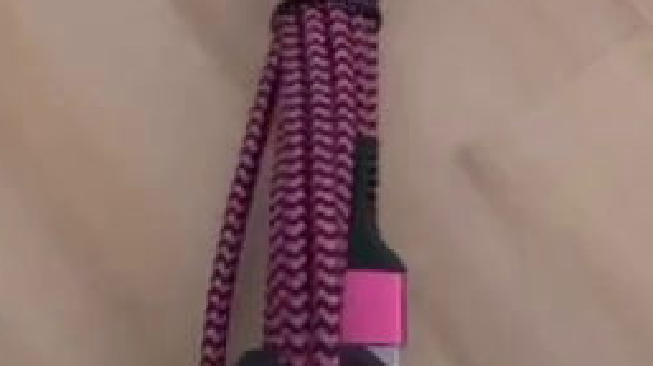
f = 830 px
The spot at pixel (387, 44): less than 8 inches from camera? -> yes
At what distance from the camera does the spot at pixel (141, 29) appear (inches)? -> 5.5
I'd like to know the distance between the spot at pixel (85, 174) and the spot at pixel (567, 273). Give it in inches. -> 3.1
